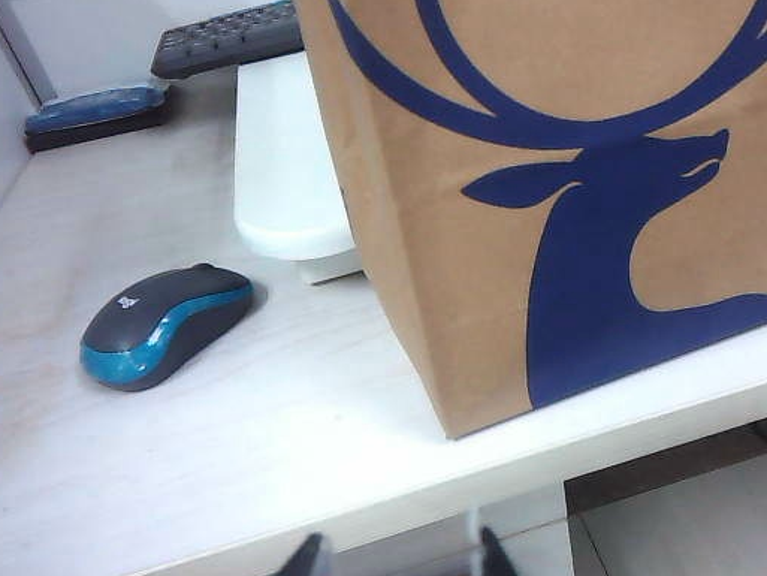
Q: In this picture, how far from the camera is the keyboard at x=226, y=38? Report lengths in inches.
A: 24.2 in.
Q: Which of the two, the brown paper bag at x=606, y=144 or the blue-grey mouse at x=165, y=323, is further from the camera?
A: The blue-grey mouse.
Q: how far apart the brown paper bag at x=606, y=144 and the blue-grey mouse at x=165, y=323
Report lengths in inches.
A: 9.4 in.
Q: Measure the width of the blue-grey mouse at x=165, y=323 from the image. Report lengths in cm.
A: 5.0 cm.
